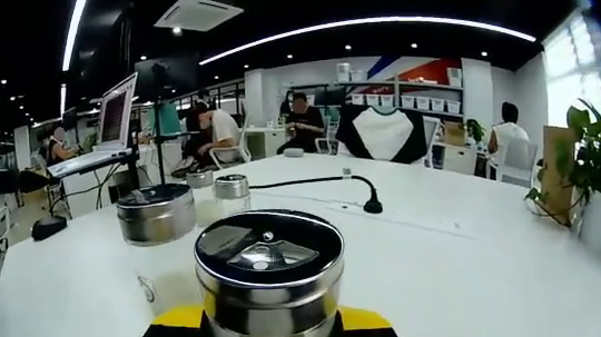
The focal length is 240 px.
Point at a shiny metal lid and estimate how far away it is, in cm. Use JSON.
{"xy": [230, 186], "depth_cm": 29.0}
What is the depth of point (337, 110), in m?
3.544
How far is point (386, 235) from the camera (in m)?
0.314
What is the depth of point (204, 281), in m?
0.071
